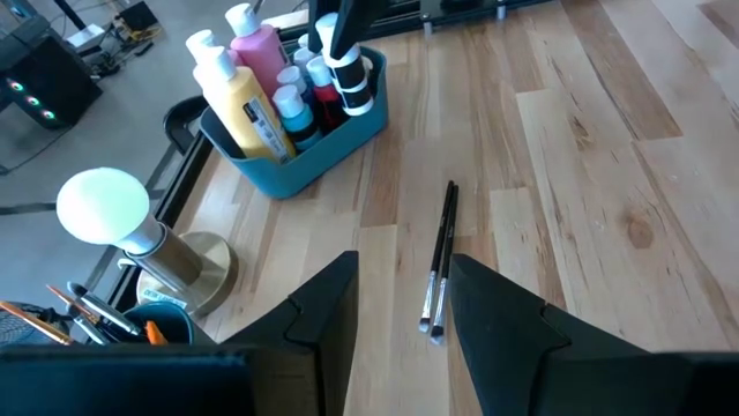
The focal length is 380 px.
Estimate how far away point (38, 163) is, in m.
2.60
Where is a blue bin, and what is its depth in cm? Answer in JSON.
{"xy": [278, 179], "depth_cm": 39.1}
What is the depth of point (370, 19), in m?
0.33
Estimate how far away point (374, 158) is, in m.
0.43
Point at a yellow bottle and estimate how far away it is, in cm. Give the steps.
Location: (234, 96)
Edge pixels: (208, 50), (271, 158)
Apparent size = sqrt((271 - 208)^2 + (158 - 50)^2) = 125 px
True size: about 11.1 cm
Distance from the camera = focal length * true size / apparent size = 380 * 11.1 / 125 = 33.7 cm
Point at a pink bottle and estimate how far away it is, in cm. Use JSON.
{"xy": [255, 44], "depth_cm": 37.5}
